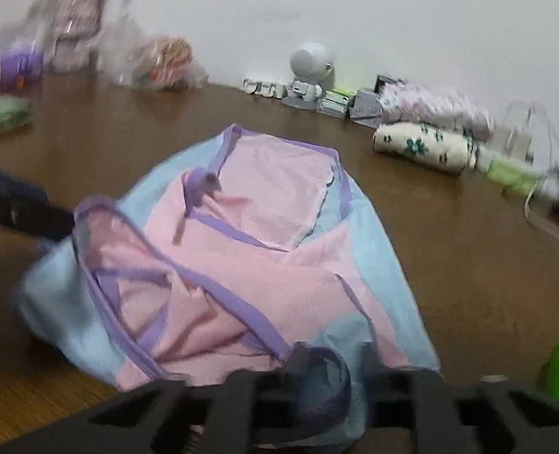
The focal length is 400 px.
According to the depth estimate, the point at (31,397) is 150 millimeters from the camera.
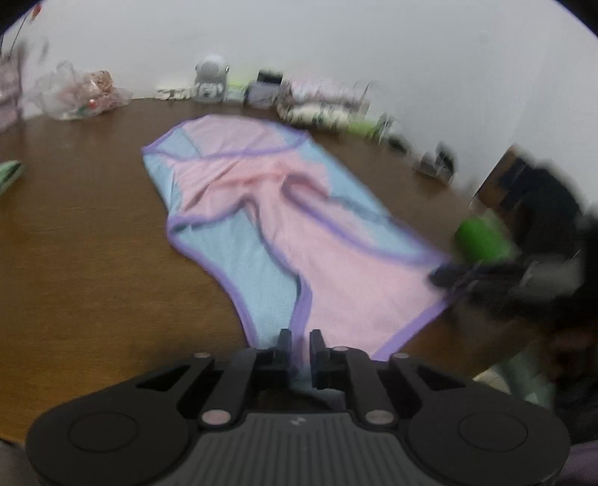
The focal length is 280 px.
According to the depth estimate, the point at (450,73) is 683 millimeters from the camera.
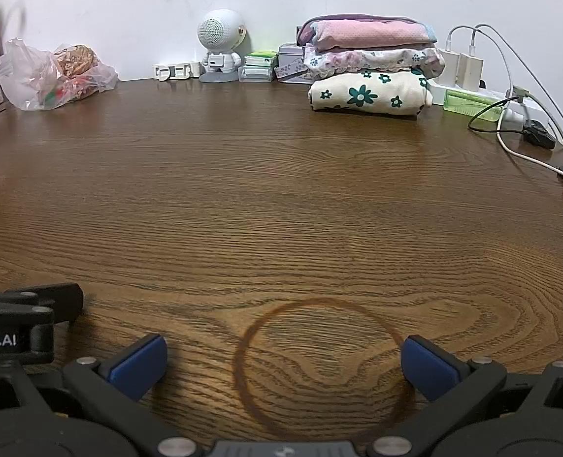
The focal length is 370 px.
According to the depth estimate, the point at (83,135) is 403 millimeters from the camera.
